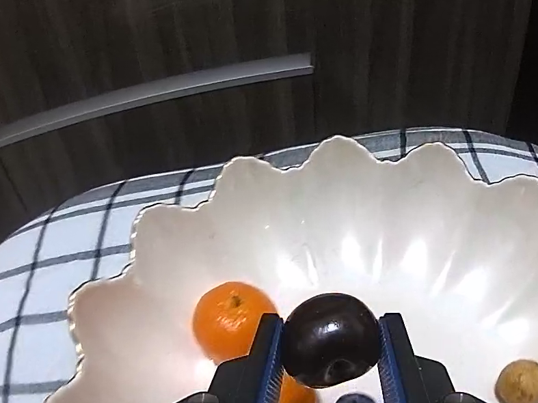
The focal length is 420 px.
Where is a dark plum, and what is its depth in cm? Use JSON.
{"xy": [330, 340], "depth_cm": 10.4}
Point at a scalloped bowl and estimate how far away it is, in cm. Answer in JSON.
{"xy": [472, 226], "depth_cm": 24.4}
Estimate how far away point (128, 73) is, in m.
0.57
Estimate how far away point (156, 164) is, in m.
0.70
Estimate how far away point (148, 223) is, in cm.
21.4
